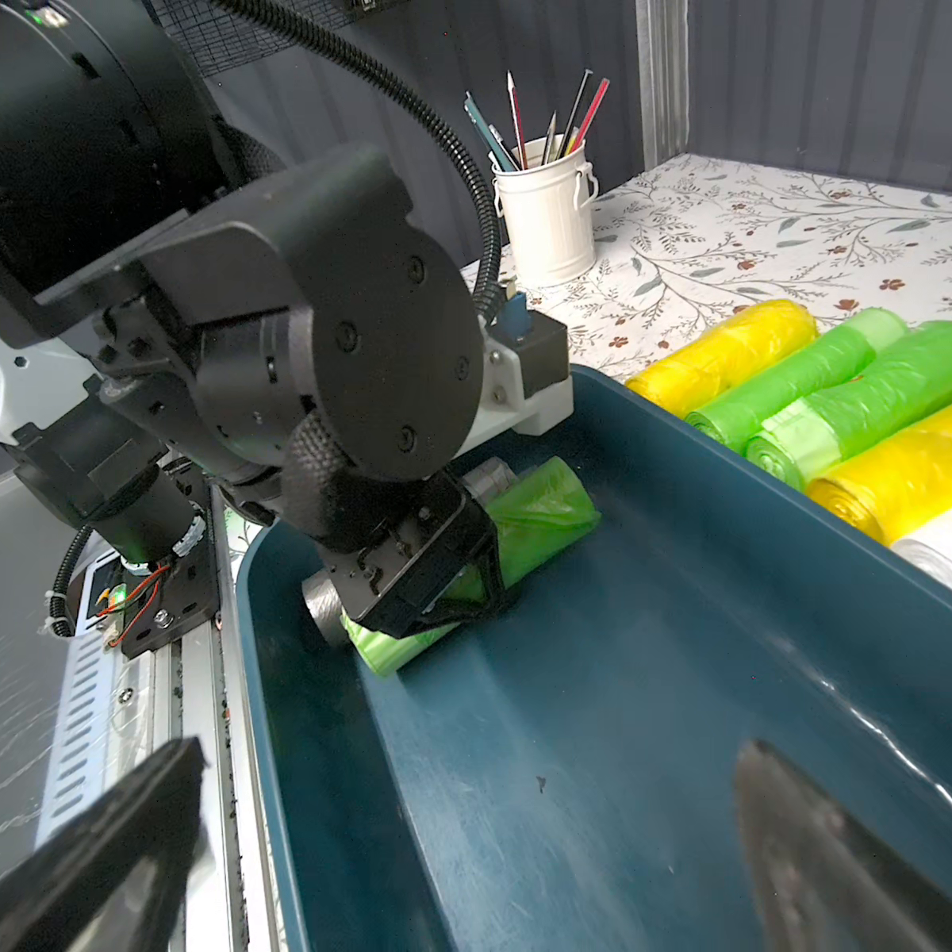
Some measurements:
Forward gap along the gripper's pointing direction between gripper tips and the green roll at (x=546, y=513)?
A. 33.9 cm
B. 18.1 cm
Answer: B
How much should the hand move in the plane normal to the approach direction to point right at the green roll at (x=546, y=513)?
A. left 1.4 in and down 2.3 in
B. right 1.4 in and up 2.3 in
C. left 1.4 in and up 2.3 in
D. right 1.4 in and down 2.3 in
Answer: D
